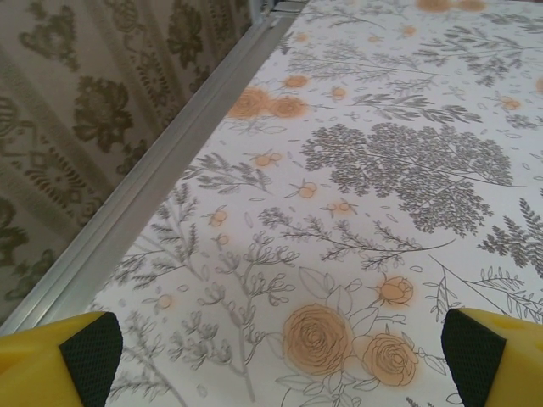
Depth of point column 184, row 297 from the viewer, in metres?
Depth: 0.212 metres.

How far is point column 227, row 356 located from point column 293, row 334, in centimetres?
My estimate is 4.0 centimetres.

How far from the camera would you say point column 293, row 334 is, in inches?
The depth is 7.6 inches.

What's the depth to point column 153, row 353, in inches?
7.6 inches or so.

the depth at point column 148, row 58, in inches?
About 12.8 inches.

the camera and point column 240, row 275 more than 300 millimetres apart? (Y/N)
N

